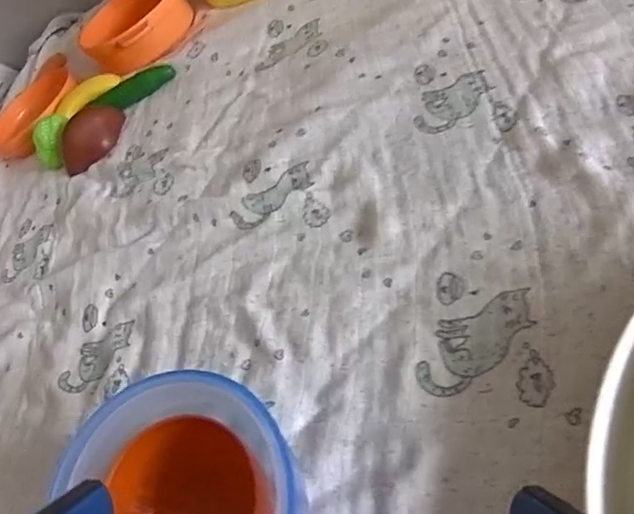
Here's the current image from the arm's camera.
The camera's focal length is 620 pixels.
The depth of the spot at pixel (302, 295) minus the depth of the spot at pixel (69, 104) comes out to -17 cm.
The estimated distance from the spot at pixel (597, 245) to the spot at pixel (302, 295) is 12 cm.
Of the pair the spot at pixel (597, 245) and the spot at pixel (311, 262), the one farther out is the spot at pixel (311, 262).
